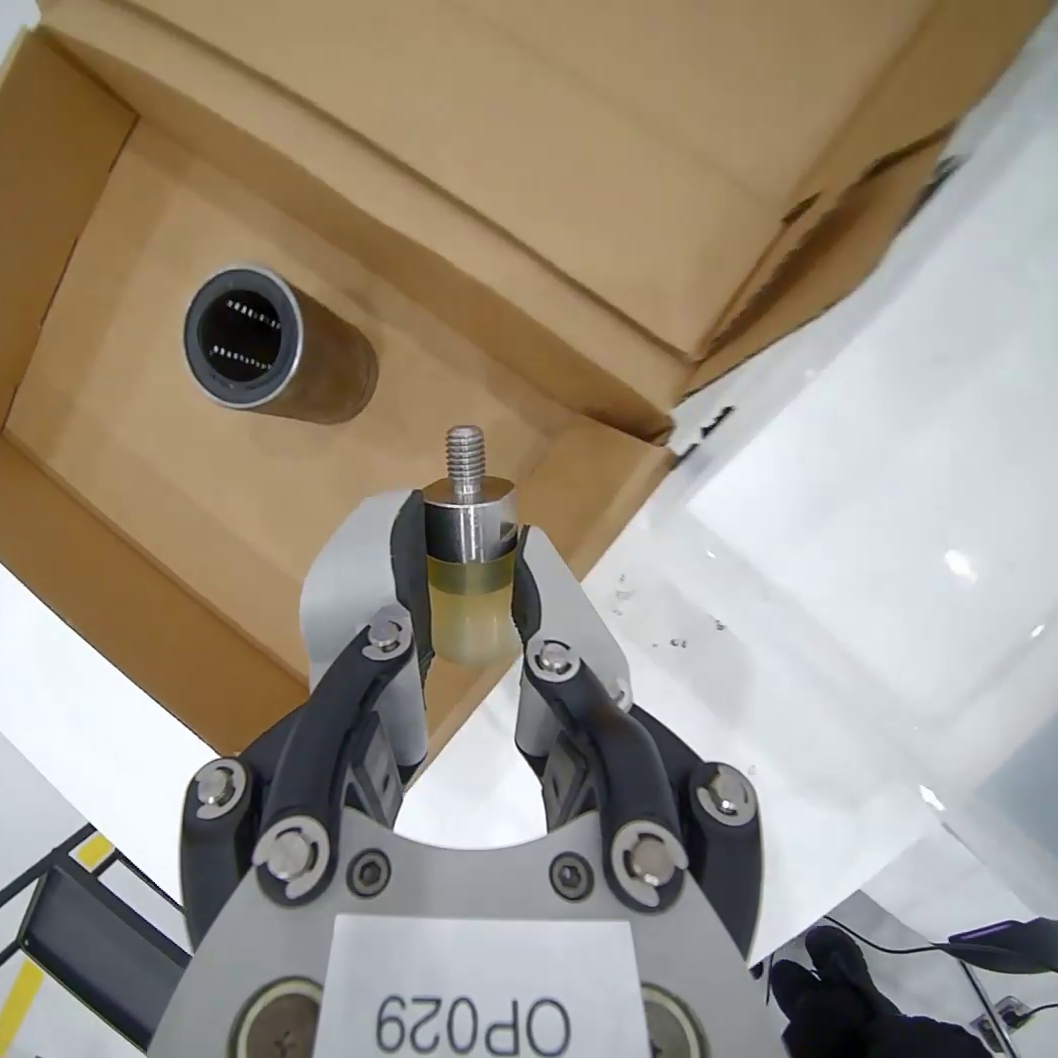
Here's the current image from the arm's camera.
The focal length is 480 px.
> Any idea how wide the dark cylindrical bearing at (263,347) is? [mm]
48
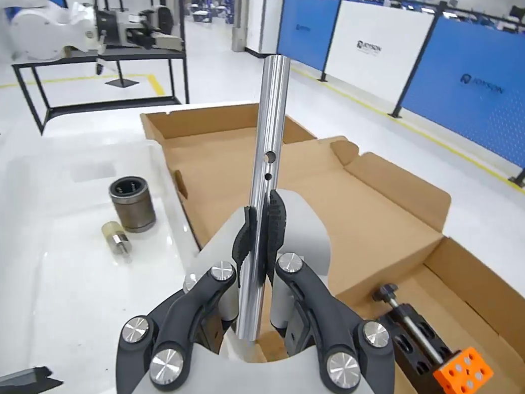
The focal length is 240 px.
> Any idea how wide the dark cylinder is? [mm]
45
